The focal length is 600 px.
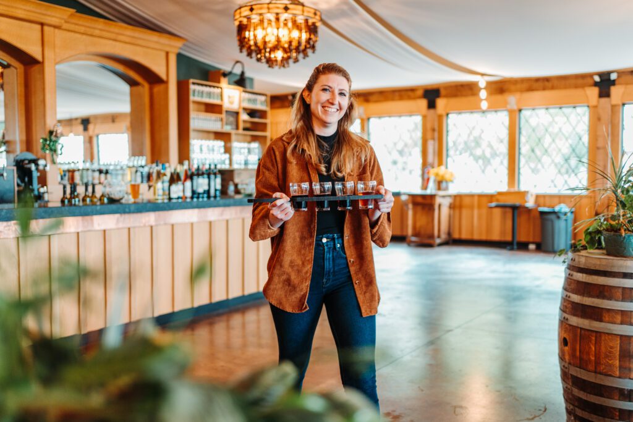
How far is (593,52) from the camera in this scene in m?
8.41

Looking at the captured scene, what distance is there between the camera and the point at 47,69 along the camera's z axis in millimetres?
6504

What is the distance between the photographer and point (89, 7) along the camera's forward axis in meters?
7.43

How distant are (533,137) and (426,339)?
726cm

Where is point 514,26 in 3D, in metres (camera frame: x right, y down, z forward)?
(2.31, -2.16, 7.07)

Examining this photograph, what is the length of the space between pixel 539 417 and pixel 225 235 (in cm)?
319

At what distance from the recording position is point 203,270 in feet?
1.71

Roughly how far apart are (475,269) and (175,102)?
4.63m

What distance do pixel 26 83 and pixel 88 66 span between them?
13.1 feet

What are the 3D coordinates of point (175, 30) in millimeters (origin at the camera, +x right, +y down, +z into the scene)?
(-1867, -2386, 7988)

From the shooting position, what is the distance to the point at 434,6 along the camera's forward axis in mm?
6398

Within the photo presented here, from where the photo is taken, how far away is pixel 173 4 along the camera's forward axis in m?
6.88

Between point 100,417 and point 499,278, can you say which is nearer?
point 100,417

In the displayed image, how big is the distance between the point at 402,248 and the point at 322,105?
28.2 feet

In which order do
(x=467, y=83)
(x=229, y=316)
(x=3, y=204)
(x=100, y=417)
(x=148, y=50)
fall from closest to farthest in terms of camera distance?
1. (x=100, y=417)
2. (x=3, y=204)
3. (x=229, y=316)
4. (x=148, y=50)
5. (x=467, y=83)

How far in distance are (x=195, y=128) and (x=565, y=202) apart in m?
6.34

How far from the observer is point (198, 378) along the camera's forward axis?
19.1 inches

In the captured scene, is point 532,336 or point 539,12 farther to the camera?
point 539,12

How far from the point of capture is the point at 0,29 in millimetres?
5992

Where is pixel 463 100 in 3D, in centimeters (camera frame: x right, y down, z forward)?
(272, -205, 1118)

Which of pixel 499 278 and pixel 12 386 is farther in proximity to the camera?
pixel 499 278

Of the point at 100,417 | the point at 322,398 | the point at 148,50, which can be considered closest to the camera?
the point at 100,417

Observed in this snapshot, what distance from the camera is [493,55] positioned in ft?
28.6
